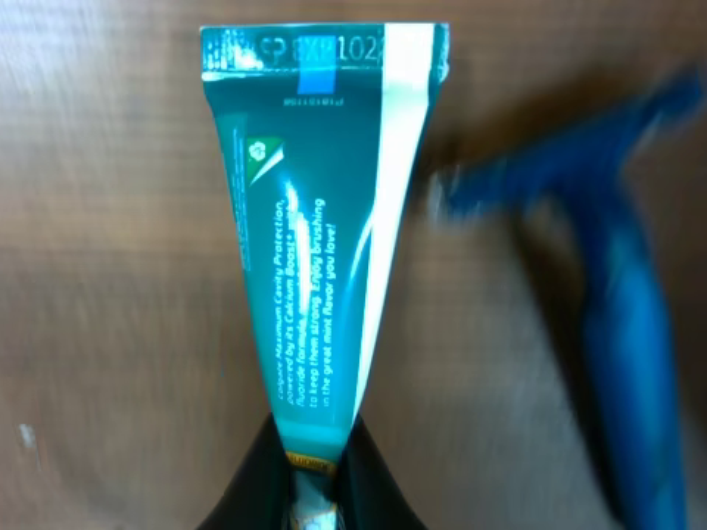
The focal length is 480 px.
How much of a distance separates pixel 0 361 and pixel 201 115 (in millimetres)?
65

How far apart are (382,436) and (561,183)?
0.211 feet

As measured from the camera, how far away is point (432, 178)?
0.09 meters

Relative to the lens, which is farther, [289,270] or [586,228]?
[586,228]

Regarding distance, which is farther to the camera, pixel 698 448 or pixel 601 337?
pixel 698 448

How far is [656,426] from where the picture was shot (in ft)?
0.33

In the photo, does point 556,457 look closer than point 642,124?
No

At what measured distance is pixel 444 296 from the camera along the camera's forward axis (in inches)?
3.76

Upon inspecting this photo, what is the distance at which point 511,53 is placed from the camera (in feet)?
0.26

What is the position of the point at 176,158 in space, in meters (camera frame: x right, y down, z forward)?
(-0.030, -0.018, 0.080)

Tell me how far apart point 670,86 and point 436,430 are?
0.08 m

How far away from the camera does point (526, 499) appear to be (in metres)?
0.12

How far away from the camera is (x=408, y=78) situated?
0.205 feet

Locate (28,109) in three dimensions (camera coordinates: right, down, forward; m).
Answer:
(-0.053, -0.026, 0.074)

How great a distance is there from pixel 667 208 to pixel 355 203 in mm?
65

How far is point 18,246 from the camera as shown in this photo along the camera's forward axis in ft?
0.27

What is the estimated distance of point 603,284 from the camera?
9.2cm

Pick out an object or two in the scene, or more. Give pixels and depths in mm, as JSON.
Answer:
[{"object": "toothpaste tube", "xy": [318, 221], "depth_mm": 66}]
